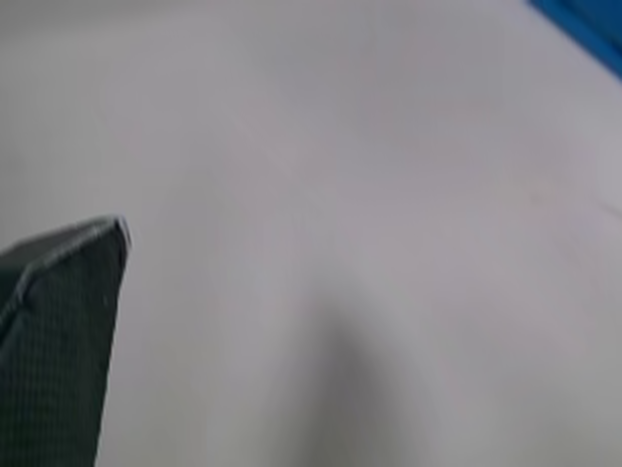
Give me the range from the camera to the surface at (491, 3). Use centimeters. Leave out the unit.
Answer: 25.6
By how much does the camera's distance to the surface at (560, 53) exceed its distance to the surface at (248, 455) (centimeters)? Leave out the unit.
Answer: 8.6
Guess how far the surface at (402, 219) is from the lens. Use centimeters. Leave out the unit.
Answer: 19.1
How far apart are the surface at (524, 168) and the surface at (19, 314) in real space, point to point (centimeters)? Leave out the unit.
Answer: 15.7
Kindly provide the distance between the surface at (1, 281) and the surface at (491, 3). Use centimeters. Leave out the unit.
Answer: 21.6
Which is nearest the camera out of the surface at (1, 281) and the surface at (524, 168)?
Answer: surface at (1, 281)
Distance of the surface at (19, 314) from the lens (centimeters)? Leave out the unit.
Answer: 7.1
